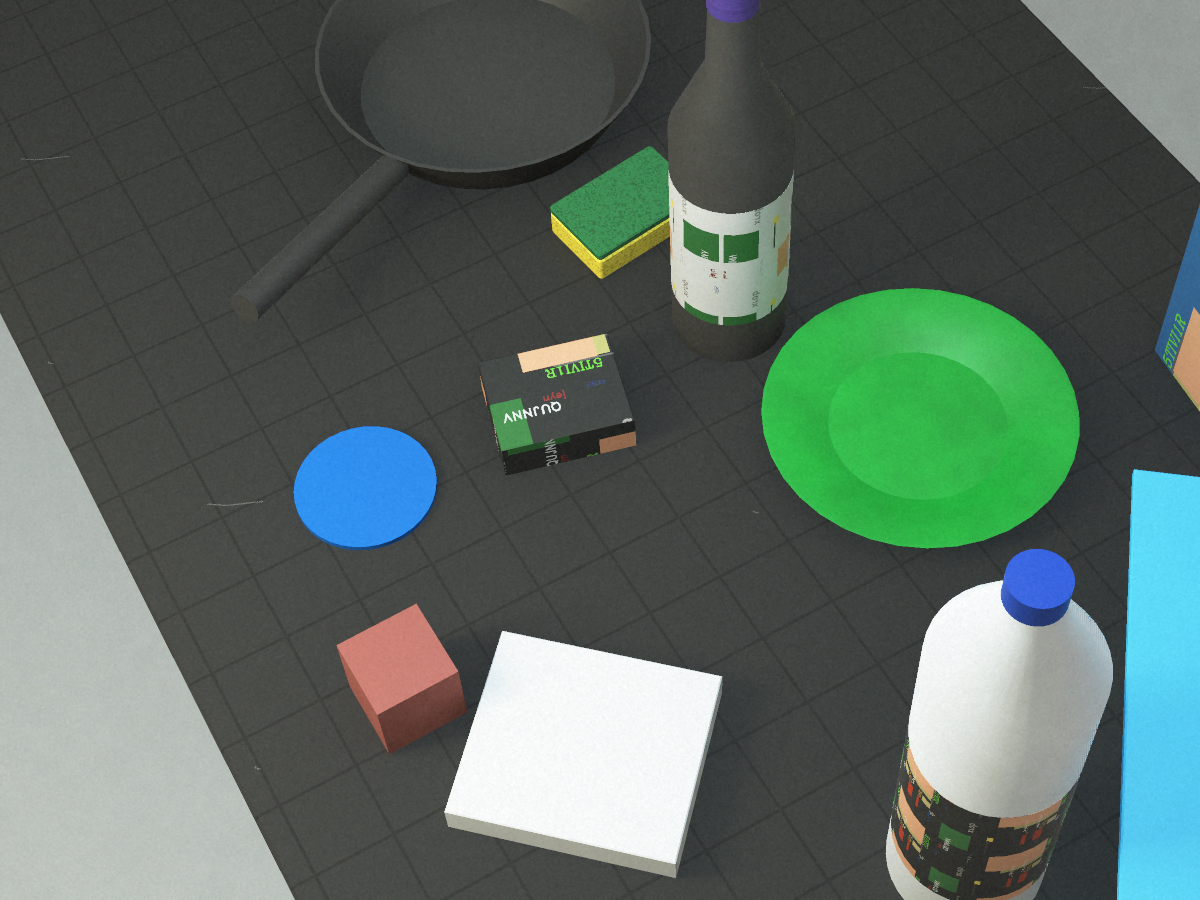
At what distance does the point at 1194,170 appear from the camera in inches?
94.88

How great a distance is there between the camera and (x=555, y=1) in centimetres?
151.6

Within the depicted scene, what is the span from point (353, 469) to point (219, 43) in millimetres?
408

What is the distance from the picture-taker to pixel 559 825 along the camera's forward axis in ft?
3.722

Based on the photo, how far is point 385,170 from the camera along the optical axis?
1.378m

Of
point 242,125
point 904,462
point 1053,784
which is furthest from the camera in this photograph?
point 242,125

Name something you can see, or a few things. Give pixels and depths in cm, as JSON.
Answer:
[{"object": "box", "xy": [586, 753], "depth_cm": 115.8}, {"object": "sponge", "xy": [616, 213], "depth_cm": 137.3}]

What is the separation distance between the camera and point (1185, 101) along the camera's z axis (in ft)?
8.108

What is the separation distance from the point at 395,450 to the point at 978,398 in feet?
1.235

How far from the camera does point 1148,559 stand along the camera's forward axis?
111.1 cm

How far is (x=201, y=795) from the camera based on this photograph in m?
2.020

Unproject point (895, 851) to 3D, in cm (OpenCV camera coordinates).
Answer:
(16.1, 21.8, 110.2)

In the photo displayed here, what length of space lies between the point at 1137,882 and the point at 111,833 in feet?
4.116

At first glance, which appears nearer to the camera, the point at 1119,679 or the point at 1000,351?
the point at 1119,679

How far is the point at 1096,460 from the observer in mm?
1278

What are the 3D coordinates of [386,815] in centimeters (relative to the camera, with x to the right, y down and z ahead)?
(-12.3, 21.0, 116.6)

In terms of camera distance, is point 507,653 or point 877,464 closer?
point 507,653

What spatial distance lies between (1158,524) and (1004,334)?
23.2 cm
